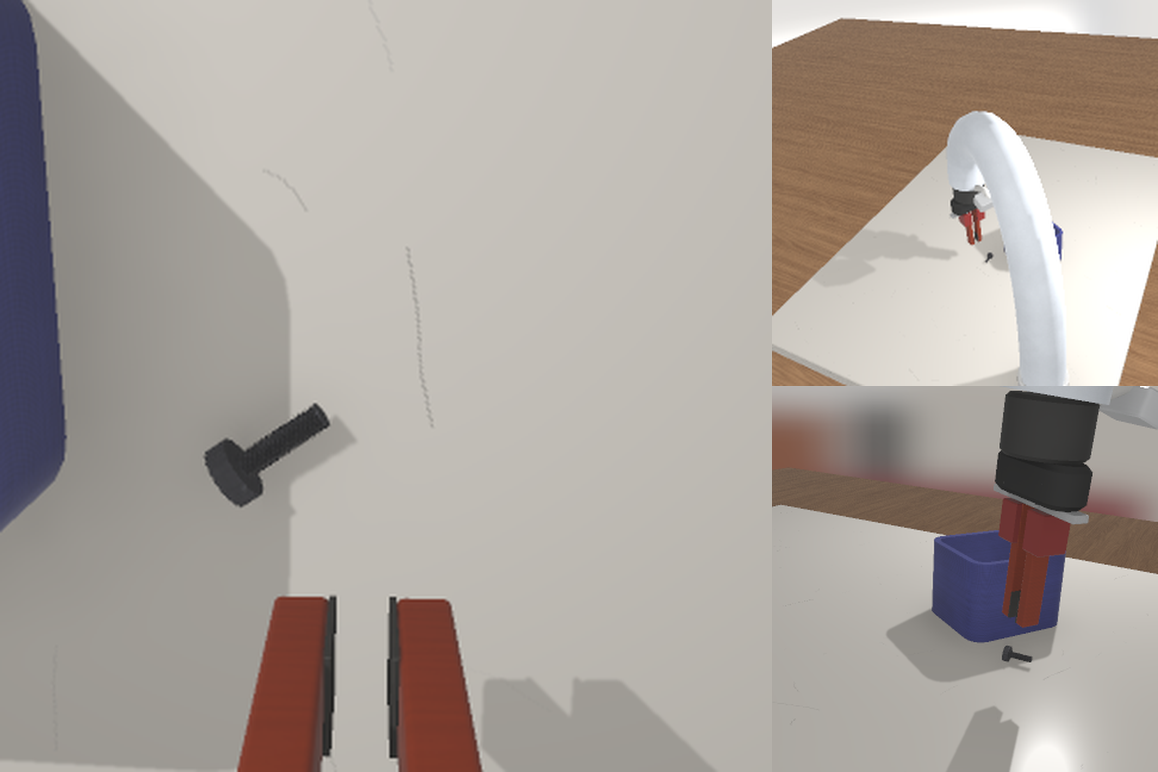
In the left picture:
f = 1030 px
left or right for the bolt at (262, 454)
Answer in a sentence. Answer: The bolt at (262, 454) is positioned to the gripper's left.
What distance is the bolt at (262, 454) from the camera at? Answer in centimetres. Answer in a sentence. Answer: The depth at the bolt at (262, 454) is 21.7 cm.
